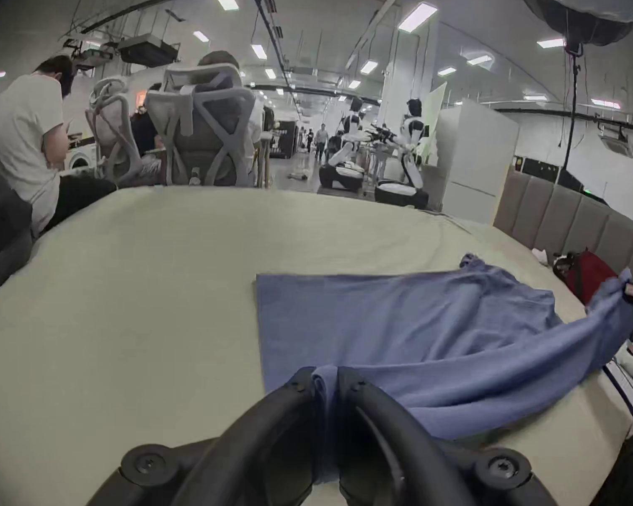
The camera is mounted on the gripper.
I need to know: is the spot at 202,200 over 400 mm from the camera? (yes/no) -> yes
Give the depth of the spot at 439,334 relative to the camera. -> approx. 293 mm
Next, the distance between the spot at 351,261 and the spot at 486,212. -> approx. 3444 mm
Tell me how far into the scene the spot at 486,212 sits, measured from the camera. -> approx. 2878 mm
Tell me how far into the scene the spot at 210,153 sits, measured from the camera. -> approx. 990 mm
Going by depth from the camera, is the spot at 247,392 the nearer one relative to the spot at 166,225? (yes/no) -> yes
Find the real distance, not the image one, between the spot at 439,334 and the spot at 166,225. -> approx. 650 mm
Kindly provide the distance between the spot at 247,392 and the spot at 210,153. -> approx. 1078 mm
